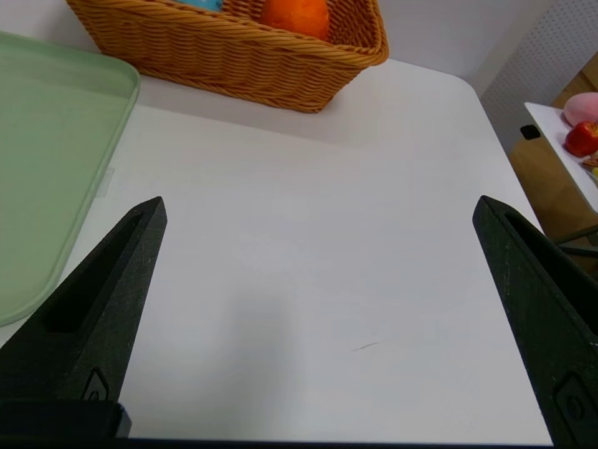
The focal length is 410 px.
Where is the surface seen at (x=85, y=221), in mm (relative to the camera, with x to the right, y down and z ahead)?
(-148, -2, 275)

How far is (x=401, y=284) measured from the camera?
316 mm

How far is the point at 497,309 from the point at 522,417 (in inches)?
3.24

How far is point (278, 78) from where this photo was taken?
38.1cm

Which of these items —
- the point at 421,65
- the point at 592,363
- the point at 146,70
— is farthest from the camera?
the point at 421,65

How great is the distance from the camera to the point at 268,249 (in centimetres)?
30.2

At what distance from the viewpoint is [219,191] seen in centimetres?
32.6

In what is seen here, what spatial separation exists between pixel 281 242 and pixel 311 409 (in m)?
0.122

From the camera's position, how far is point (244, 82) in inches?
15.43

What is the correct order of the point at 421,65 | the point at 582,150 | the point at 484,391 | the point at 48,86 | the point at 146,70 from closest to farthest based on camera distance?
1. the point at 484,391
2. the point at 48,86
3. the point at 146,70
4. the point at 421,65
5. the point at 582,150

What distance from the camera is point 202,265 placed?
27.7cm

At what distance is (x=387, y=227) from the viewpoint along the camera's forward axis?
0.353m

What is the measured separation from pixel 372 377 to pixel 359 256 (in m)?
0.096

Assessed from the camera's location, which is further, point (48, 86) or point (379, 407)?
point (48, 86)

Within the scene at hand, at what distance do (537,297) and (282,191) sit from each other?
26.3cm

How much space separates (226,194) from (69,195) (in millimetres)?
114

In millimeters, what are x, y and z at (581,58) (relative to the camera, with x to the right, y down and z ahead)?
(877, -516, 1291)

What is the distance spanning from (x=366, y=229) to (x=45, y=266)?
23.8cm

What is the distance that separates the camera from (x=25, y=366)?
0.231ft

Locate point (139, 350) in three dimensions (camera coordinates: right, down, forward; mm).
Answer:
(-93, 73, 229)

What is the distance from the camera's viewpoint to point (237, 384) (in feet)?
0.763

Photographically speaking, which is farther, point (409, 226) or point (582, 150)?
point (582, 150)

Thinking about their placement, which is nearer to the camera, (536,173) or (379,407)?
(379,407)
